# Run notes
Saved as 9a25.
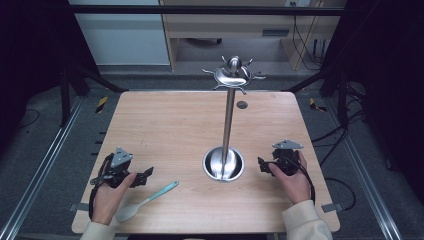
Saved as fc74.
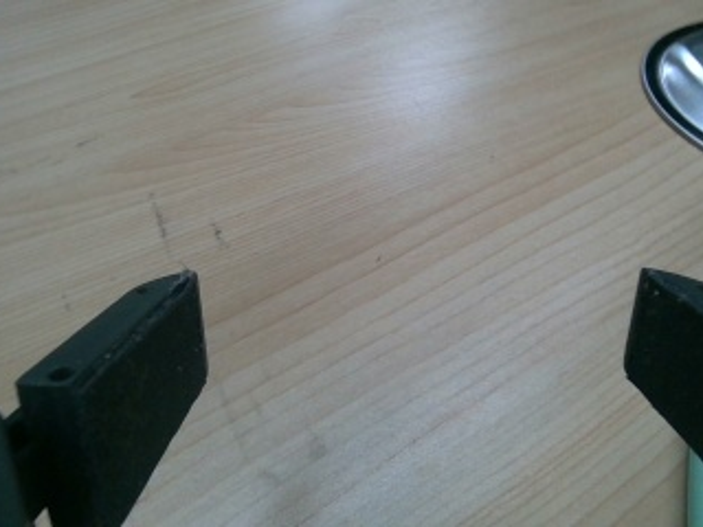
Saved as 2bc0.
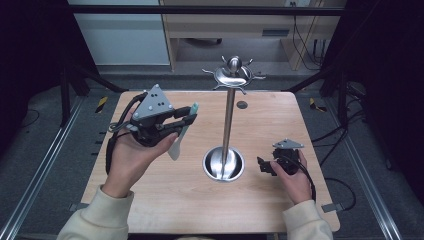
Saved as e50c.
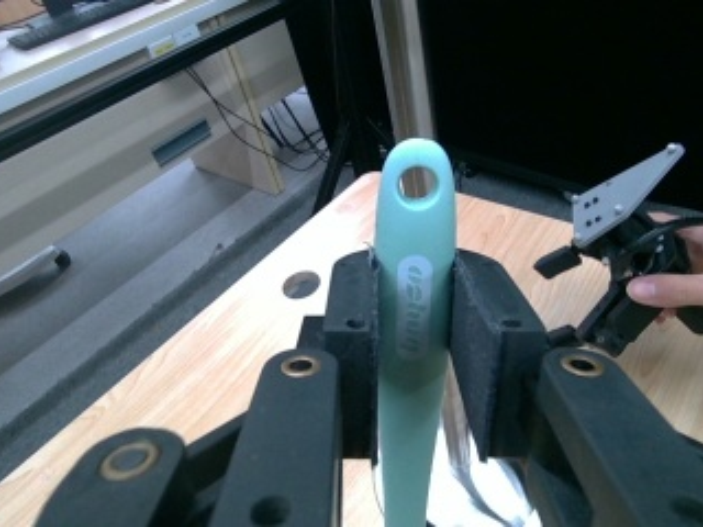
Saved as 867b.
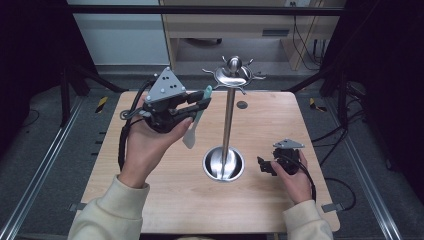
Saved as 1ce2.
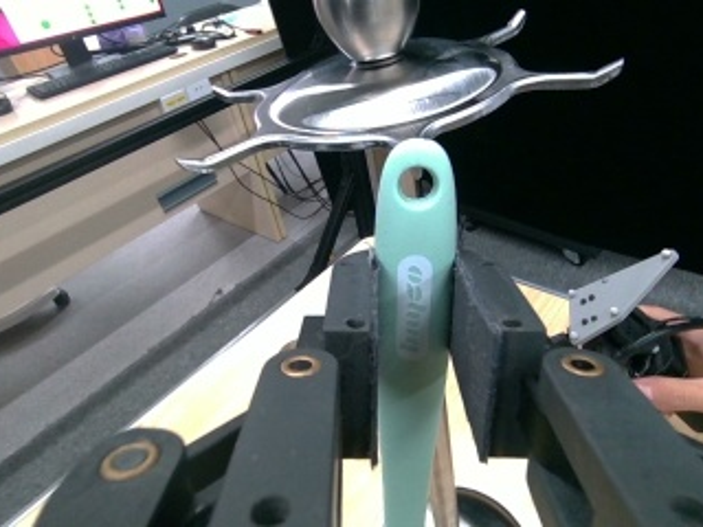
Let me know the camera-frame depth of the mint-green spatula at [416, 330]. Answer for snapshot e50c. About 4.4 inches.
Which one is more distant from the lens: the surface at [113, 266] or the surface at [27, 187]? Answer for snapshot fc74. The surface at [27, 187].
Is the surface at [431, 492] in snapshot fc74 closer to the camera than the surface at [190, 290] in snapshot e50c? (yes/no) Yes.
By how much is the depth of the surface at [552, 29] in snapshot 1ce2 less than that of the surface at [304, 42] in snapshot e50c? 16.6 inches.
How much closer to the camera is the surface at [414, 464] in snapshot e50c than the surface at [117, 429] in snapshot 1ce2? 45.7 inches.
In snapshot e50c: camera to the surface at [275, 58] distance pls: About 65.5 inches.
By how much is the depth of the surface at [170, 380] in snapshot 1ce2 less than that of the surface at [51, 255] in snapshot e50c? 12.7 inches.
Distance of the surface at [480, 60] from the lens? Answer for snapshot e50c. About 55.4 inches.
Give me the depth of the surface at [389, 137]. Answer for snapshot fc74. About 9.3 inches.
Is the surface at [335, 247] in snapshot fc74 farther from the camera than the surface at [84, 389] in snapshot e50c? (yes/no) No.
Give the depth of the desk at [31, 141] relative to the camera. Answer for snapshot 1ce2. About 45.6 inches.
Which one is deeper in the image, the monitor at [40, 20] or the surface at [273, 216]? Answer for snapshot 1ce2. The surface at [273, 216].
